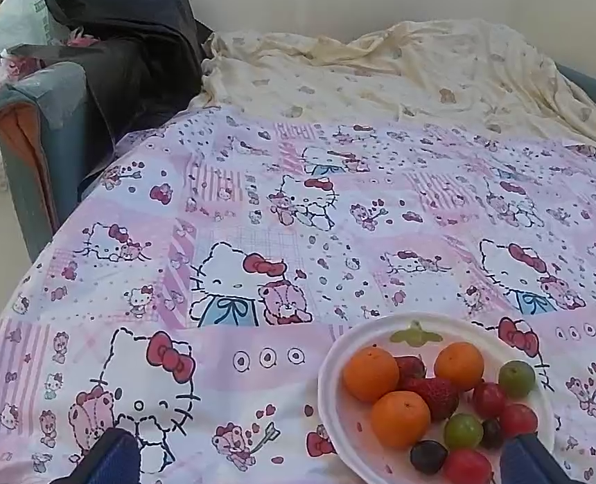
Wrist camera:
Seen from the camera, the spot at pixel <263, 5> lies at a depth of 142.3 centimeters.
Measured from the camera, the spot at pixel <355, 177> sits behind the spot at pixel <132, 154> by 12.2 centimeters.
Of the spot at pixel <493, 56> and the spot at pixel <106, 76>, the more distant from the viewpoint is the spot at pixel <493, 56>.
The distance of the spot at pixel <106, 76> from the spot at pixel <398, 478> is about 69.2 centimeters.
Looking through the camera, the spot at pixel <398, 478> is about 26.0 centimeters away.
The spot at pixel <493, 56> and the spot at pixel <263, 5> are 84.8 centimeters apart.
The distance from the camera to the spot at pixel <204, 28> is 140.3 centimeters.
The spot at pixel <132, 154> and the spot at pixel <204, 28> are 113.1 centimeters apart.
